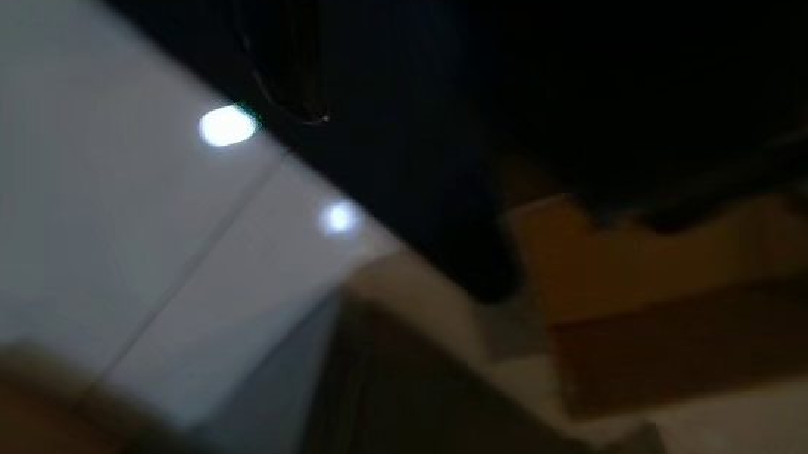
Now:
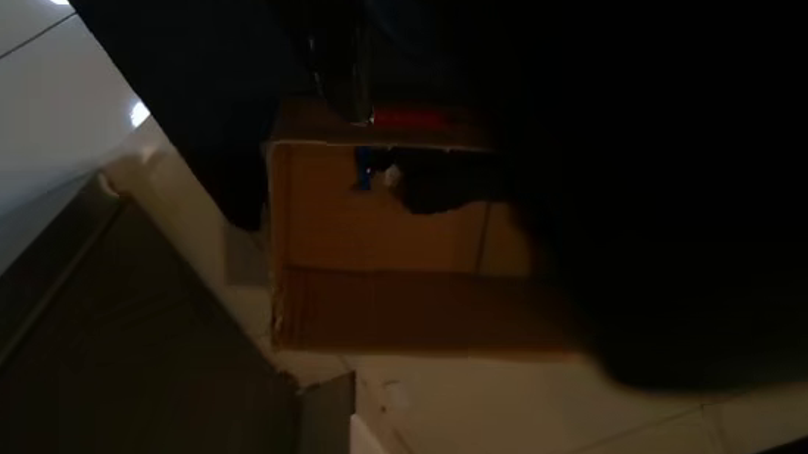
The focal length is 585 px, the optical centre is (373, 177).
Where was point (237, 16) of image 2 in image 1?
[427, 100]
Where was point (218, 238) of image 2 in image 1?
[469, 318]
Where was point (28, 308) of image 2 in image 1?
[339, 444]
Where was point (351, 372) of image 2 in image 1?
[648, 425]
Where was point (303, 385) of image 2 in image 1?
[600, 448]
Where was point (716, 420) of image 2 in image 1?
out of view
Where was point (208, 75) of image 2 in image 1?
[415, 165]
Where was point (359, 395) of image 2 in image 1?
[669, 448]
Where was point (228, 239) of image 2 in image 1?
[480, 317]
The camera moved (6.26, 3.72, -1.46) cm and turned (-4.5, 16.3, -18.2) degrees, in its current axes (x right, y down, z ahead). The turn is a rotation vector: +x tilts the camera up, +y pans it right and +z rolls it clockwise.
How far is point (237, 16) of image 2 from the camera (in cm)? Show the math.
In image 1: (427, 100)
Lens distortion: small
With the camera's turn undone = (427, 100) rotated by (4.5, -16.3, 18.2) degrees = (291, 47)
Parallax in x = 291 - 237 = 54 px
Pixels from centre = 291 - 373 = -82 px
Depth = (focal length * move right - pixels from centre * move ahead) / parallax = (585 * 6.26 - (-82) * (-1.46)) / 54 = (3662.1 - 119.72) / 54 = 3542.38 / 54 = 65.6 cm
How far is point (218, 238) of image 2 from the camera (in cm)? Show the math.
In image 1: (469, 318)
Lens distortion: small
With the camera's turn undone = (469, 318) rotated by (4.5, -16.3, 18.2) degrees = (263, 267)
Parallax in x = 263 - 218 = 45 px
Pixels from centre = 263 - 373 = -110 px
Depth = (focal length * move right - pixels from centre * move ahead) / parallax = (585 * 6.26 - (-110) * (-1.46)) / 45 = (3662.1 - 160.6) / 45 = 3501.5 / 45 = 77.8 cm
